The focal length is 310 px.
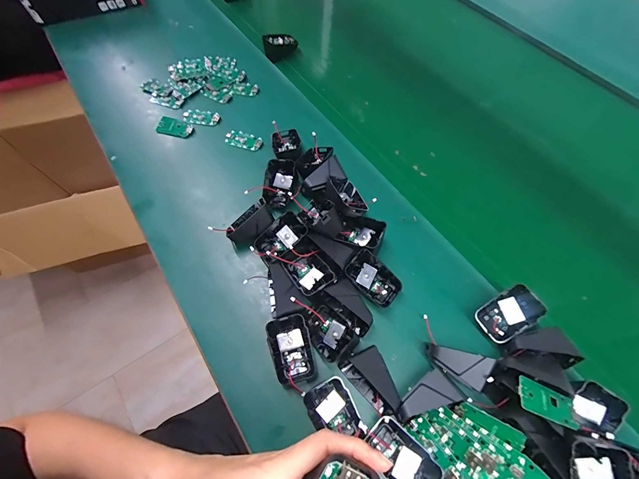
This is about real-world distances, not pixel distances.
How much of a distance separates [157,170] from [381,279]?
0.398 metres

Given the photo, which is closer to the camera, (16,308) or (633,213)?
(633,213)

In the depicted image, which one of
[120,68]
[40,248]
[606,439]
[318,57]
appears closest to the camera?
[606,439]

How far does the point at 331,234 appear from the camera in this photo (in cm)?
40.1

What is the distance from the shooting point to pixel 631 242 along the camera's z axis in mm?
696

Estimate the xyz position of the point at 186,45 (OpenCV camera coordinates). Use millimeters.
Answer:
(-336, -491, 774)

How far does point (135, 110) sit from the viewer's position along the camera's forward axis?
0.568 m

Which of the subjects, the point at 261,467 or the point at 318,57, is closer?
the point at 261,467

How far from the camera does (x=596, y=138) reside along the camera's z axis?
661mm

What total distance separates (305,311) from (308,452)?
18.4 cm

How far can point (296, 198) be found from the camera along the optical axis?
449 mm

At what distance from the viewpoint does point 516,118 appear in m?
0.579

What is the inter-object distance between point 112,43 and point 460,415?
2.927 ft

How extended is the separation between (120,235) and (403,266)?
110.1 cm

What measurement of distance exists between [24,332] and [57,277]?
0.220 m

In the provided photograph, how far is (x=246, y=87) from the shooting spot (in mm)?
587

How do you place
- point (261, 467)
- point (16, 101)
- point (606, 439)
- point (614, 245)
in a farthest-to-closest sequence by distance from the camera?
point (16, 101), point (614, 245), point (606, 439), point (261, 467)

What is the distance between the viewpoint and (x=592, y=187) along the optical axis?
708 millimetres

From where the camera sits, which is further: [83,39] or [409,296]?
[83,39]

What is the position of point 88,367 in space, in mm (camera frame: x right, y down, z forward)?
(-818, 452, 1085)

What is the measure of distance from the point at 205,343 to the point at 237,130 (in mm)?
356

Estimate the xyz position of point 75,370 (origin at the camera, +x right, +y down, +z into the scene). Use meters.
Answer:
(-0.854, 0.459, 1.074)

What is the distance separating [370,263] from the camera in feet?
1.283
